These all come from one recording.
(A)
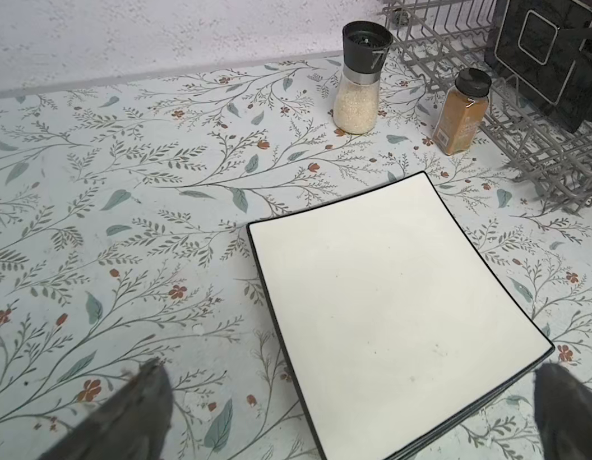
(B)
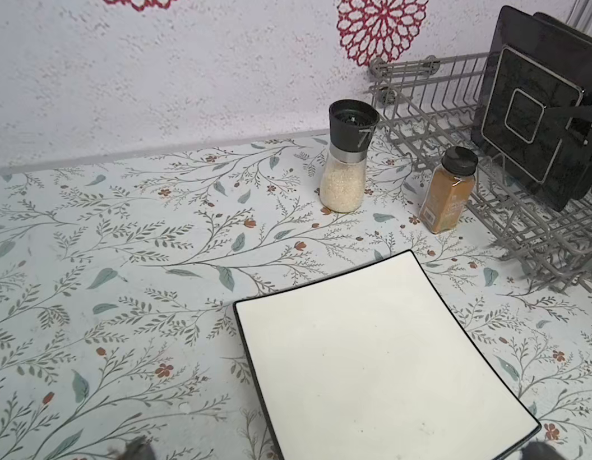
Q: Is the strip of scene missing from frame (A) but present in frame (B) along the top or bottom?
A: top
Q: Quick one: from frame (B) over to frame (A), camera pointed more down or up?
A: down
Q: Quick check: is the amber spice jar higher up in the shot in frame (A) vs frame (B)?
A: yes
